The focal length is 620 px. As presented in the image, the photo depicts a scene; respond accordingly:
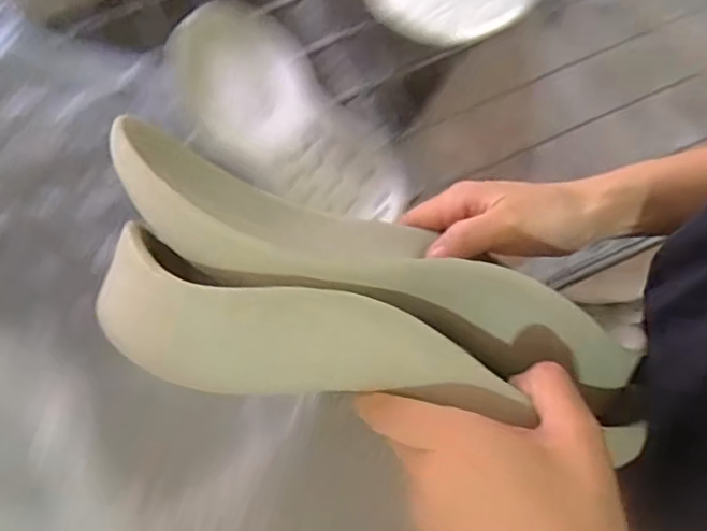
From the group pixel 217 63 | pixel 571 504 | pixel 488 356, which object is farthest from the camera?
pixel 217 63

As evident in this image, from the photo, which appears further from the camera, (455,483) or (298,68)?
(298,68)

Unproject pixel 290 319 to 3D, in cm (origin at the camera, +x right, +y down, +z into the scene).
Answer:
(-2.7, 2.3, 26.6)

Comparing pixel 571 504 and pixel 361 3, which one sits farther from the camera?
pixel 361 3

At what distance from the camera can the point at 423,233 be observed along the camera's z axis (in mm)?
374

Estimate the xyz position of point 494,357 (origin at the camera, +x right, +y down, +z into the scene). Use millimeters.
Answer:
(70, 46, 308)

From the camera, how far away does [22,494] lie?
0.24m

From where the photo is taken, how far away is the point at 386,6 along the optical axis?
67.8 centimetres

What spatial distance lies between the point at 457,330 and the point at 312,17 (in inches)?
20.28

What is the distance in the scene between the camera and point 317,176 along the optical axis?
590 mm

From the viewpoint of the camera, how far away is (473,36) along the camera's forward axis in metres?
0.68

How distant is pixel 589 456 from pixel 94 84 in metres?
0.56

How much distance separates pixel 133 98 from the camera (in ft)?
2.02

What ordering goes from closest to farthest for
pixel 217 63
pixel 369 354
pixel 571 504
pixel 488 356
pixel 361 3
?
1. pixel 571 504
2. pixel 369 354
3. pixel 488 356
4. pixel 217 63
5. pixel 361 3

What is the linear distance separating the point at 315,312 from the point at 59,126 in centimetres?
47.1

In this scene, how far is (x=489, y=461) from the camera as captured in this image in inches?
9.95

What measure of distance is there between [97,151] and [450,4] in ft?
1.34

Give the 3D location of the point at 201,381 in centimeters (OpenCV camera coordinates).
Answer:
(-6.4, 4.9, 26.3)

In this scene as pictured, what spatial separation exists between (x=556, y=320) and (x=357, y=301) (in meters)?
0.10

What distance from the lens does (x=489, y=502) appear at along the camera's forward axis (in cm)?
25.1

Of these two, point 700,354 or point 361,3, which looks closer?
point 700,354

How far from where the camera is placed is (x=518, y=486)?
24.9 cm

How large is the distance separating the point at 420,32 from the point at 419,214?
37.5 centimetres
